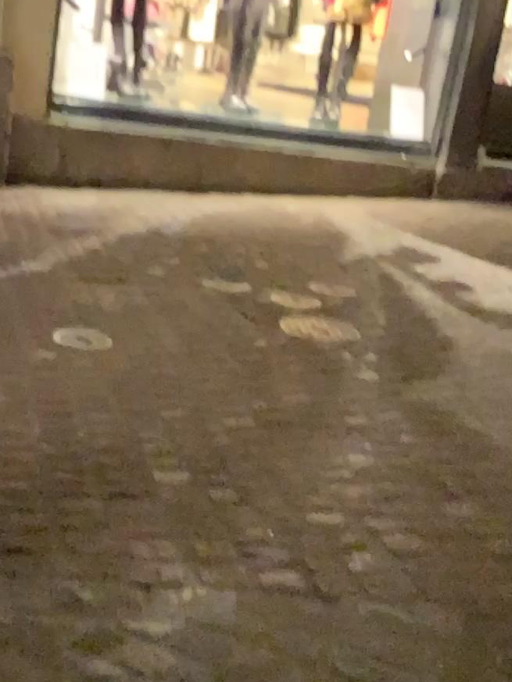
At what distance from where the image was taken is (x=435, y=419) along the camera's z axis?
367 cm

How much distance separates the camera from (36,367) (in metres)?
3.74

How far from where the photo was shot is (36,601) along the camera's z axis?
7.40 feet

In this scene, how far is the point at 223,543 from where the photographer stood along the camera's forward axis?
8.62 ft

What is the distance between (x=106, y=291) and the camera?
4819mm

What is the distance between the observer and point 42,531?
2.56 meters

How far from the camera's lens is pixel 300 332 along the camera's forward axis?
177 inches

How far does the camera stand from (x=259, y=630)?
7.43 ft
